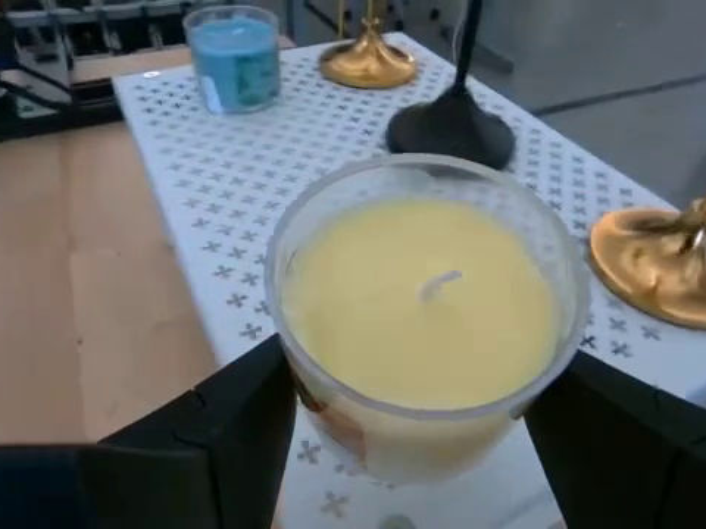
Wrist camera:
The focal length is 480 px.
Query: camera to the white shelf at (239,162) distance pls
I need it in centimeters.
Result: 23.8 cm.
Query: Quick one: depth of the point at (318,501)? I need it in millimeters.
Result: 125 mm.
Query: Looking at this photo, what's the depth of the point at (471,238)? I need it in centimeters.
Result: 8.8 cm.
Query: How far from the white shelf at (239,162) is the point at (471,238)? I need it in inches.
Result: 6.9 in.
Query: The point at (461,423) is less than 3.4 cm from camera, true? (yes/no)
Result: No.
